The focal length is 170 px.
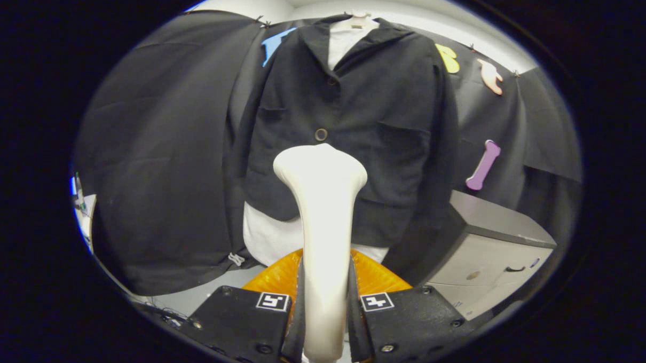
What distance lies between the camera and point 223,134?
819 mm

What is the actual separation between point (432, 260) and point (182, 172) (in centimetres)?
105.0

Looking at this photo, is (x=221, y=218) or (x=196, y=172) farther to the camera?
(x=221, y=218)

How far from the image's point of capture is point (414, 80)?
23.2cm

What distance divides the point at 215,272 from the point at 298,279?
1.979 meters

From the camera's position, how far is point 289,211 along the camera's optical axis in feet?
1.022

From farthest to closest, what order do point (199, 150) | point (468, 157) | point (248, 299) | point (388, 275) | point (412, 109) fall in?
point (199, 150) → point (468, 157) → point (412, 109) → point (388, 275) → point (248, 299)

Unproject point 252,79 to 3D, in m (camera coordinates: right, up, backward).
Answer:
(-0.408, 0.658, -0.744)

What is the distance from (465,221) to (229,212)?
126.3 cm

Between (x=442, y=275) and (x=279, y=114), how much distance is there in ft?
1.796

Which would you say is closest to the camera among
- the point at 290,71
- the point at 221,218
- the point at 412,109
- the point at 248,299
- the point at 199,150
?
the point at 248,299

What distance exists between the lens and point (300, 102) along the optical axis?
29.1 cm

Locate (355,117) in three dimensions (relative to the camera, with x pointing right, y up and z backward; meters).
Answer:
(0.054, 0.125, -0.268)

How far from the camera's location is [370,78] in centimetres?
25.3

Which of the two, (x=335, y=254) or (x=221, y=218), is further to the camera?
(x=221, y=218)

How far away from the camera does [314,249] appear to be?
11.4 cm

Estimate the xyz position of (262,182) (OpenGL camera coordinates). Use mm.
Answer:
(-124, -2, -336)

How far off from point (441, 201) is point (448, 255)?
5.05 inches

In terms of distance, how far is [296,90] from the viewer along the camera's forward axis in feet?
0.954

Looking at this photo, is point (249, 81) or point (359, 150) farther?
point (249, 81)

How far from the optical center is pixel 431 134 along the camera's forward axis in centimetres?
25.9

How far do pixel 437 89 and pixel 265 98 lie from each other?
14.30 inches

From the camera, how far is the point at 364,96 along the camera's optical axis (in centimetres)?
26.2
